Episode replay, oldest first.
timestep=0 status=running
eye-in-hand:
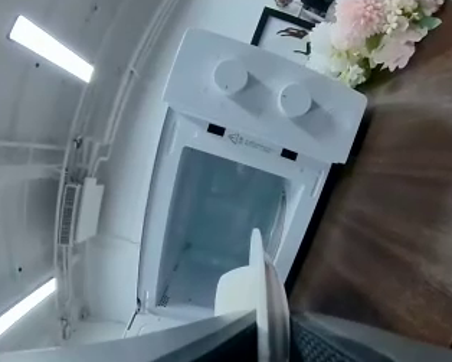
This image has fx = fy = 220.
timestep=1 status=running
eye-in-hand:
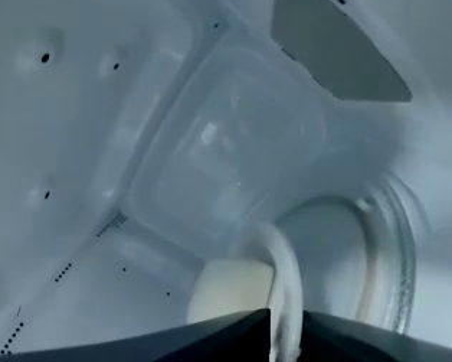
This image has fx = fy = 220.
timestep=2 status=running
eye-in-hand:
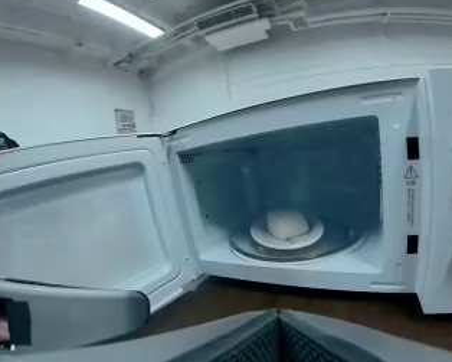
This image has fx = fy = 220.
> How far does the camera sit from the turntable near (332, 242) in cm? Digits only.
29.1
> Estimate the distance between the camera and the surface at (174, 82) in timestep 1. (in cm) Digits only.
23.3
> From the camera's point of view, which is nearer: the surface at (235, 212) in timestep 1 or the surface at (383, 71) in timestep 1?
surface at (383, 71) in timestep 1
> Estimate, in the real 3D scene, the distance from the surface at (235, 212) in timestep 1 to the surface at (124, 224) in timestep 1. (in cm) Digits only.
15.8
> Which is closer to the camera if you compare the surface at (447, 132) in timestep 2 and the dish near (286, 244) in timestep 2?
surface at (447, 132) in timestep 2
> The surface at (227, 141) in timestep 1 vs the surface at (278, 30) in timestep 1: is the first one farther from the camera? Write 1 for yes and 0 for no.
1
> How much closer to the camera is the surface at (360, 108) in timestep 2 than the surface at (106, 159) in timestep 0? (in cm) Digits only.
333.1
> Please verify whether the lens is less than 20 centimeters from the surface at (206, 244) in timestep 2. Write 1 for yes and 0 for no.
0
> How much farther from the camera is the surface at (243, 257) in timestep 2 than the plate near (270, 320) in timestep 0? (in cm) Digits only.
24.3
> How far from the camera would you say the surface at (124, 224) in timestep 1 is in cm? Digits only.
30.5
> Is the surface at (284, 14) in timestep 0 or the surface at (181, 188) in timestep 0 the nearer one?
surface at (181, 188) in timestep 0
